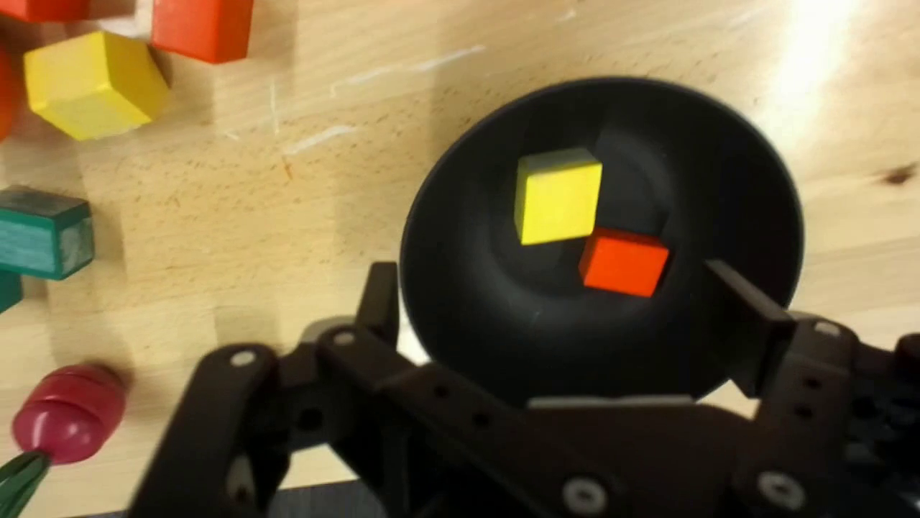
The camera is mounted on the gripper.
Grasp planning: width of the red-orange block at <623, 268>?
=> 4.2 cm
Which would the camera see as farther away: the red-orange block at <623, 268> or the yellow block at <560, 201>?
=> the red-orange block
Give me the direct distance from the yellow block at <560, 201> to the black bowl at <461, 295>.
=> 7.7 cm
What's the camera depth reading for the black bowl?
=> 27.9 cm
